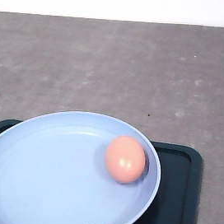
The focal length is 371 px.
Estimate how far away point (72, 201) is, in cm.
38.9
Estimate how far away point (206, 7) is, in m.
0.672
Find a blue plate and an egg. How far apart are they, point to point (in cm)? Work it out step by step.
Blue plate: at (40, 199), depth ≈ 39.2 cm
Egg: at (126, 160), depth ≈ 37.9 cm
Difference across the image ≈ 9.9 cm
Depth difference = 39.2 − 37.9 = 1.3 cm
Total distance = √(difference across the image² + depth difference²) = √(9.9² + 1.3²) = 10.0 cm
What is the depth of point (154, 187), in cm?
36.7
